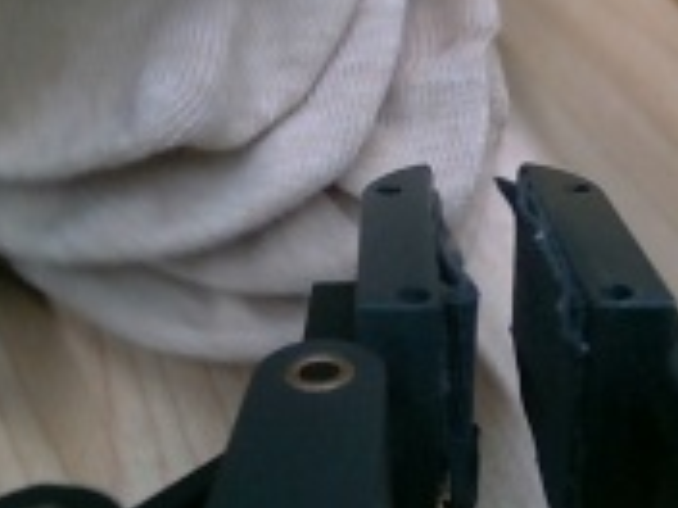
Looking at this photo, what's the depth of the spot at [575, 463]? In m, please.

~0.069 metres

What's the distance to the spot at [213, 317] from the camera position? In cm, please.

~9.9 centimetres

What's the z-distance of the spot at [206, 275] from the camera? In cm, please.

~9.5 centimetres

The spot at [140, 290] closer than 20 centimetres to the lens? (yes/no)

Yes

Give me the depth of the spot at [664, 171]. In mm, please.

~129 millimetres

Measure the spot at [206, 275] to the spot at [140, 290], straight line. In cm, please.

~1.1 centimetres

